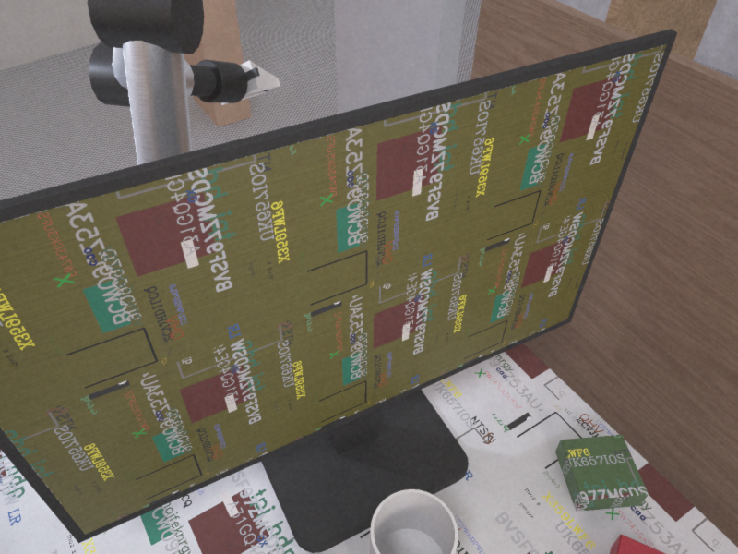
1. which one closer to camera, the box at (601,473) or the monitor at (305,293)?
the monitor
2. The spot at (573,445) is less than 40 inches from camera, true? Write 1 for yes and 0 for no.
1
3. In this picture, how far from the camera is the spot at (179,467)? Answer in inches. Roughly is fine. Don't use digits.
twenty-two inches
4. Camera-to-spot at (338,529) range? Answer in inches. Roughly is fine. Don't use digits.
twenty-six inches
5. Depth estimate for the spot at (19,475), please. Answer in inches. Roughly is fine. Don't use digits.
twenty-eight inches
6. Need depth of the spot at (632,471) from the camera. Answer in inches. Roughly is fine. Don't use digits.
twenty-seven inches
